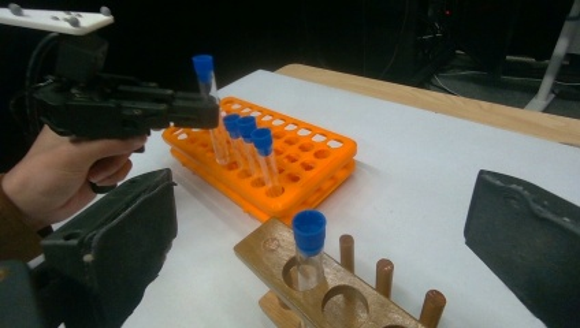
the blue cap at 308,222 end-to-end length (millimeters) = 22
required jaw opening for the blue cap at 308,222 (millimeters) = 14
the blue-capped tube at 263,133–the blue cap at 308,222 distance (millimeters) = 110
